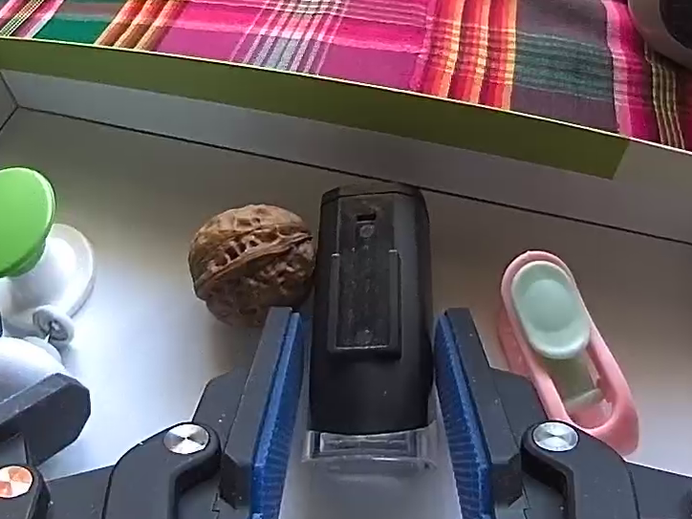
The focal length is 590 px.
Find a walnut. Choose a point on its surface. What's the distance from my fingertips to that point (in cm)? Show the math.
Where the fingertips would meet: pixel (366, 341), depth ≈ 12.9 cm
Walnut: pixel (253, 265), depth ≈ 12.6 cm
Forward = object depth − fingertip depth = 12.6 − 12.9 = -0.3 cm
Right of the fingertips ≈ -2.5 cm
Down from the fingertips ≈ -1.8 cm
Straight-line distance = √(forward² + right² + down²) = √((-0.3)² + (-2.5)² + (-1.8)²) = 3.1 cm
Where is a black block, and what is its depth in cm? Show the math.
Pixel: (370, 308)
Edges: (312, 309), (431, 311)
Span in the image = √((431 − 312)² + (311 − 309)²) = 119 px
Physical span ≈ 2.5 cm
Distance from the camera = focal length × physical span ÷ span in the image = 590 × 2.5 ÷ 119 = 12.4 cm
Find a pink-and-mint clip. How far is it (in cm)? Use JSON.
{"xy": [564, 346], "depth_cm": 11.2}
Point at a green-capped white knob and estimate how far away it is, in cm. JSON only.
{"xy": [2, 222], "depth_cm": 12.5}
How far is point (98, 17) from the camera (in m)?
0.223
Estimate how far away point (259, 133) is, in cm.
16.4
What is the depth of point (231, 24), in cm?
21.5
